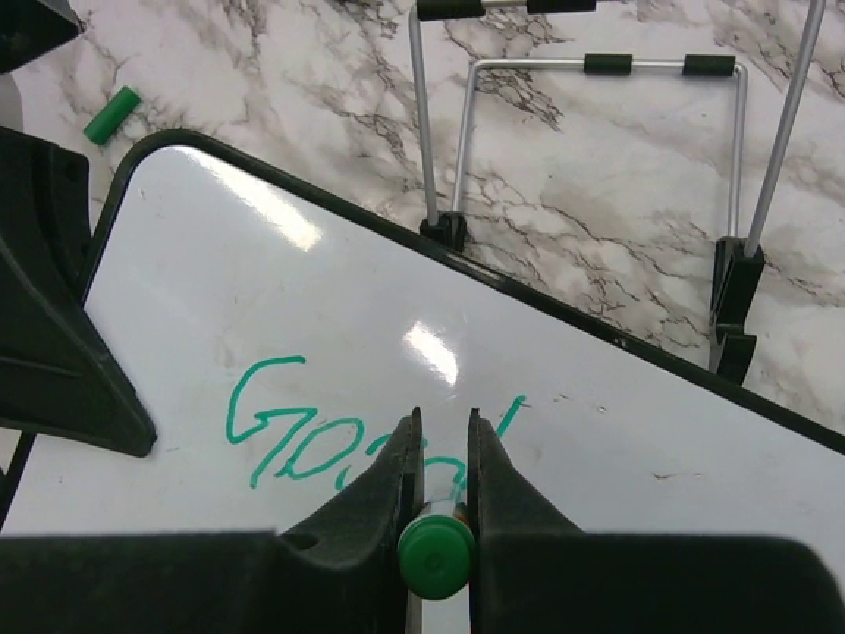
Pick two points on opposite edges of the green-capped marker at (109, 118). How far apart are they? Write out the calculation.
Physical span ≈ 4.1 cm
Edges: (90, 140), (134, 92)
Span in the image = √((134 - 90)² + (140 - 92)²) = 65 px
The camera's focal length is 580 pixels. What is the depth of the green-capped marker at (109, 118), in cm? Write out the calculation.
Depth = focal length × physical span / span in the image = 580 × 4.1 / 65 = 36.6 cm
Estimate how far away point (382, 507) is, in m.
0.090
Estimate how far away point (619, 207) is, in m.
0.310
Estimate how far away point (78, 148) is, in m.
0.375
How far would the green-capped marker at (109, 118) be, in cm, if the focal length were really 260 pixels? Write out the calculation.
Depth = focal length × physical span / span in the image = 260 × 4.1 / 65 = 16.4 cm
